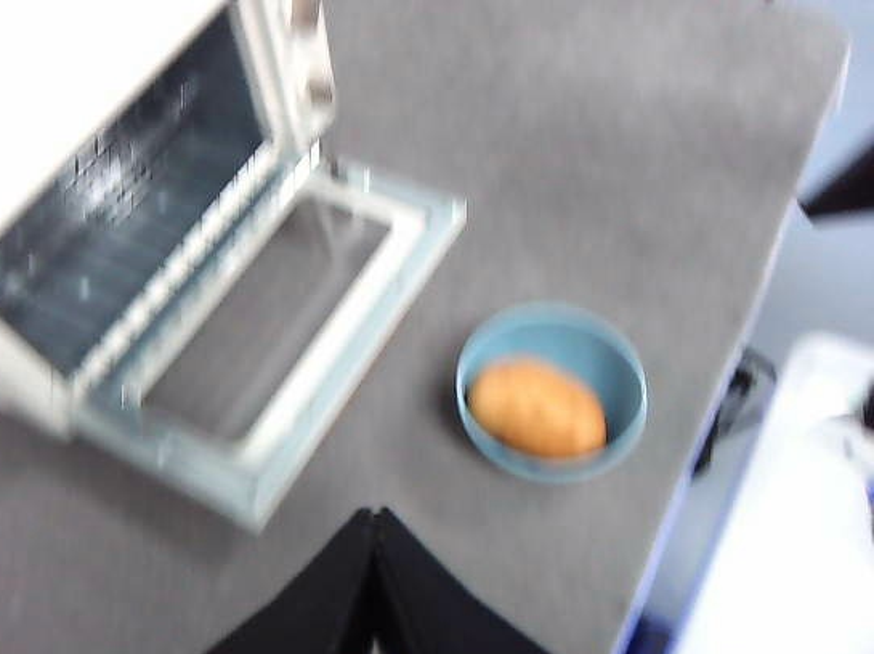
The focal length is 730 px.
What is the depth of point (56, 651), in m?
0.47
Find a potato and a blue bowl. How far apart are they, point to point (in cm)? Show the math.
Potato: at (533, 407), depth ~ 46.2 cm
Blue bowl: at (562, 335), depth ~ 50.4 cm
Gap in the image plane ~ 5.7 cm
Depth gap = 50.4 - 46.2 = 4.2 cm
Total distance = sqrt(gap in the image plane**2 + depth gap**2) = sqrt(5.7**2 + 4.2**2) = 7.1 cm
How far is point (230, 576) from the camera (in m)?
0.49
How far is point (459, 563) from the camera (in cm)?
48.1
